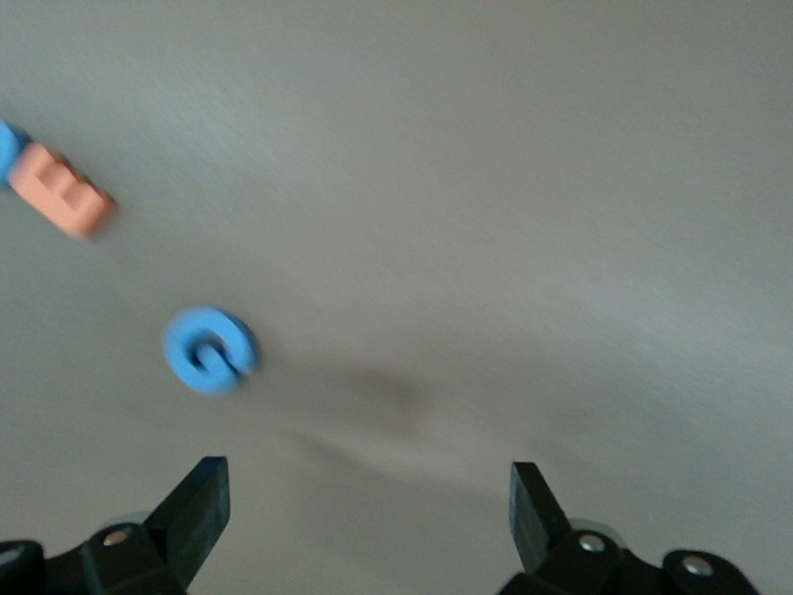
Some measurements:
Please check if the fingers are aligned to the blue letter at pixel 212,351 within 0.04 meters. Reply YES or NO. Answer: NO
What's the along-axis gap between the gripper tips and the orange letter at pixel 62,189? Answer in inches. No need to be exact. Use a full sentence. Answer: The approach-axis offset between the TCP and the orange letter at pixel 62,189 is 1 inch.
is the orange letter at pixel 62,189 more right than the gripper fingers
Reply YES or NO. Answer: NO
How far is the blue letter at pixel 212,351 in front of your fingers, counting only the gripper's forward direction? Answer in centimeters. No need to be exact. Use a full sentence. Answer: Counting only the direction the gripper points, the blue letter at pixel 212,351 is ahead of the jaw tips by 3 centimeters.
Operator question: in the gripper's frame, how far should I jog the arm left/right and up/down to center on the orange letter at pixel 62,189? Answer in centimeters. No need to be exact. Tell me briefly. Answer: The gripper should go 12 centimeters left and 10 centimeters up.
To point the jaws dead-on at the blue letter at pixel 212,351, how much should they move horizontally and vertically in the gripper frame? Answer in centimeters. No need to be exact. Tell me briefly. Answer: Move the gripper 7 centimeters left and 4 centimeters up.
